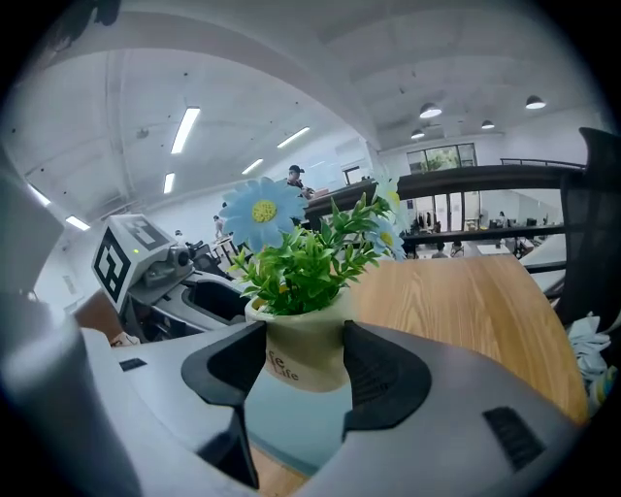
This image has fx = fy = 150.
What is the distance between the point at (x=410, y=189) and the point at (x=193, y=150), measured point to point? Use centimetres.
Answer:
approx. 513.0 centimetres
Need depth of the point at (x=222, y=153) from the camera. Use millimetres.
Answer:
approx. 3992 millimetres
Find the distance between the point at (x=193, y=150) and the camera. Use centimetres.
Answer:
approx. 305.0 centimetres
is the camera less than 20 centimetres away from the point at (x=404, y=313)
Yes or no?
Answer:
no
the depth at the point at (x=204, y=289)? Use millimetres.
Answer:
approx. 163 millimetres
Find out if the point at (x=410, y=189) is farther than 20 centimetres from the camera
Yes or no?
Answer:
yes
